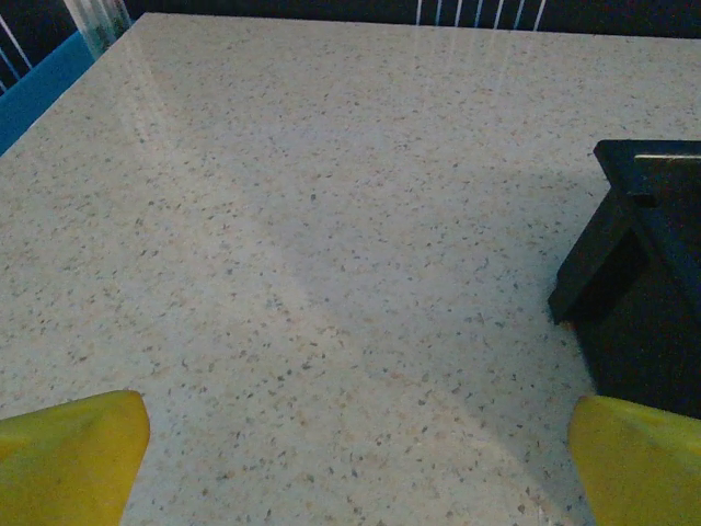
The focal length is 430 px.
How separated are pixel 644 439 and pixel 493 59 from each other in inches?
14.52

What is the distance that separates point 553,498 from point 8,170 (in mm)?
365

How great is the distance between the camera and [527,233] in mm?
241

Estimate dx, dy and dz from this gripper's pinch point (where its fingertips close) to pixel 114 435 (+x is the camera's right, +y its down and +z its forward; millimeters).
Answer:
(-48, 0, -10)

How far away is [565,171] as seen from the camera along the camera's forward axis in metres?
0.274

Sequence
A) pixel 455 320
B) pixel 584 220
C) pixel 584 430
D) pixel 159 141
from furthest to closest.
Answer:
pixel 159 141
pixel 584 220
pixel 455 320
pixel 584 430

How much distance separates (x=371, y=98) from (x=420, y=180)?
0.336ft

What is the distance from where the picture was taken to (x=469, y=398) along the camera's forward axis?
18.4 cm

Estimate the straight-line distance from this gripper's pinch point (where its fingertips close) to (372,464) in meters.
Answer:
0.088

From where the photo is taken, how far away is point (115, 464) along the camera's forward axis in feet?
0.274

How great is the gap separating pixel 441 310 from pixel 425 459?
7.1 cm

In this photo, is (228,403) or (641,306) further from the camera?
(228,403)

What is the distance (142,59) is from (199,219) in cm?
22.4

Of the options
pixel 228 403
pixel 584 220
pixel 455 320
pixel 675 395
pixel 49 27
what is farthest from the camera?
pixel 49 27

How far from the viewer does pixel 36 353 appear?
20.0 cm

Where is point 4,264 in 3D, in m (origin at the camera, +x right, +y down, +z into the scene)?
(-0.192, 0.001, 0.234)

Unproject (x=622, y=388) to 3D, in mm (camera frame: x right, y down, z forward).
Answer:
(104, 48, 162)

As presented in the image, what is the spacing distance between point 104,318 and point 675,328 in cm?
23.9

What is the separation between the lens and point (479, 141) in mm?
295

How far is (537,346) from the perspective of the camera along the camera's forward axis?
198mm

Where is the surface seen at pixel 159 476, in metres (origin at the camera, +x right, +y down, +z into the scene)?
(-0.075, 0.084, 0.166)

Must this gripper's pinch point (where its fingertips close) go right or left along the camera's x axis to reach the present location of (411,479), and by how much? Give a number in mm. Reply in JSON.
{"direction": "right", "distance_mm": 22}

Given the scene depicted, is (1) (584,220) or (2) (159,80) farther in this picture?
(2) (159,80)

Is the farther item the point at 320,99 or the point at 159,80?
the point at 159,80

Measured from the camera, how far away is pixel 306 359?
7.70 inches

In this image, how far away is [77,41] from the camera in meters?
0.423

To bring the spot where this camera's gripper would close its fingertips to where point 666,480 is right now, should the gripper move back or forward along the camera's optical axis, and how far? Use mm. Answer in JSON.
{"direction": "back", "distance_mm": 27}
